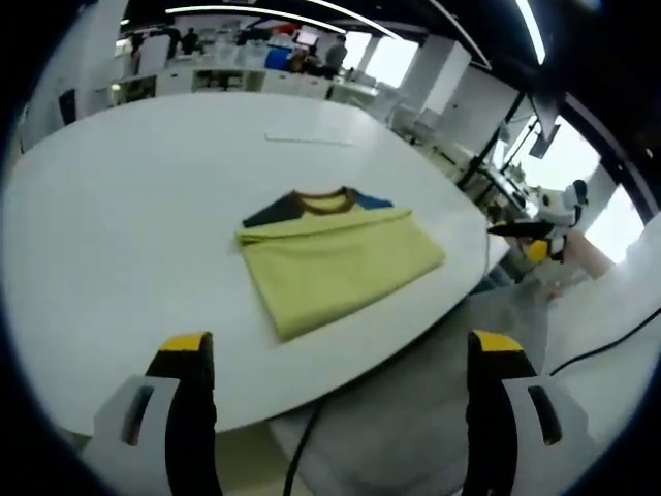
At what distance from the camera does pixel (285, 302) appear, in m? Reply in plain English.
The range from the camera to pixel (285, 302) is 0.253m.
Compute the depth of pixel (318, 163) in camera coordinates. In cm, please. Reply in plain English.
The distance from the camera to pixel (318, 163) is 51.9cm.
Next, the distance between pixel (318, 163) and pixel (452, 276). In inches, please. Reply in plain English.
The Euclidean distance from pixel (318, 163) to pixel (452, 276) measures 16.0in.
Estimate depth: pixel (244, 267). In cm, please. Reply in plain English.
The z-distance from the camera to pixel (244, 267) is 26.9cm.
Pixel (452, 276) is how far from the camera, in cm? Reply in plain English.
Pixel (452, 276) has a depth from the camera of 41.0cm.
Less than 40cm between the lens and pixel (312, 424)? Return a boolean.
true
